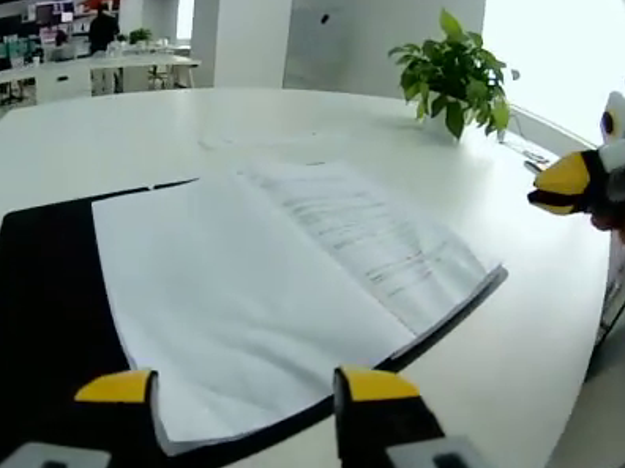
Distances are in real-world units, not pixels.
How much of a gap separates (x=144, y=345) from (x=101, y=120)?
0.61m

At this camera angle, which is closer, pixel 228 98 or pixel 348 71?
pixel 228 98

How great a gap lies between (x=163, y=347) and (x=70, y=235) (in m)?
0.17

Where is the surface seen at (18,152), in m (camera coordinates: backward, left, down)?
(-0.392, 0.500, -0.141)

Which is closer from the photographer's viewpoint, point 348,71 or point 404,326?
point 404,326

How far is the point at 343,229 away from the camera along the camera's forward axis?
341mm

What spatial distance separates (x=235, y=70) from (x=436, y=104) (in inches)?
91.24

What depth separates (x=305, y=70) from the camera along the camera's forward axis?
3.48m

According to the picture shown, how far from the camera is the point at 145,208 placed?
31.6cm

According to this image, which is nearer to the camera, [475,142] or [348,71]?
[475,142]

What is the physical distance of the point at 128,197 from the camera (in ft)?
1.08

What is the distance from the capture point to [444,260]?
1.049 feet

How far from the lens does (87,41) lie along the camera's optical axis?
3.06 m

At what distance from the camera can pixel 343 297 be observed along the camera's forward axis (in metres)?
0.26

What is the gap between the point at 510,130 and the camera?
2.07 meters

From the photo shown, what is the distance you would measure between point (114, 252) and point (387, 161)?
0.49m

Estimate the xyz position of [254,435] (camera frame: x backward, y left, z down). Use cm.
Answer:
(-15.8, 2.6, 11.2)

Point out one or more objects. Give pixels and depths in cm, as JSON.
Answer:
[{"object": "leafy green plant", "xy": [456, 78], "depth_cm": 80.2}]
